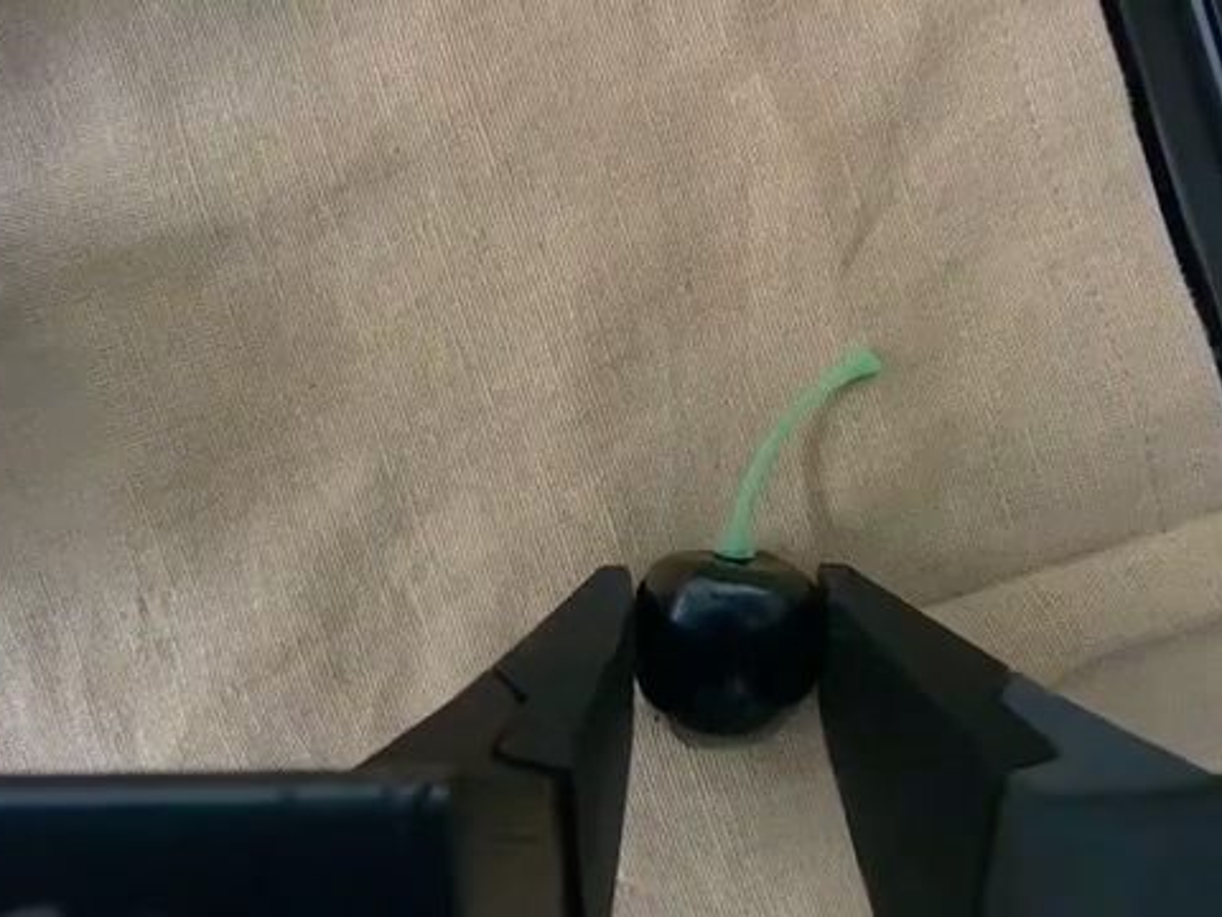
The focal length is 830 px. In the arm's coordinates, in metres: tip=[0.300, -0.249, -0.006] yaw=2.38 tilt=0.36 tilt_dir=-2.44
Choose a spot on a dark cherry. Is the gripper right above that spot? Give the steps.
Dark cherry: at (729, 645)
Where the gripper would land: (738, 610)
Gap right in the image ≈ -0.003 m
Gap up in the image ≈ -0.001 m
Image right, in the arm's axes = (cos(yaw), sin(yaw)) = (cos(2.38), sin(2.38)) = (-0.724, 0.690)
Image up, in the arm's axes = (-sin(yaw), cos(yaw)) = (-0.690, -0.724)
Move = gap right · image right + gap up · image up = -0.003 · (-0.724, 0.690) + (-0.001) · (-0.690, -0.724) = (0.003, -0.001) m
Target = tip + move = (0.300, -0.249) + (0.003, -0.001) = (0.303, -0.250) m
Length of the move = √(0.003² + (-0.001)²) = 0.003 m
Lined up (within 0.02 m)? 0.003 < 0.02, so yes
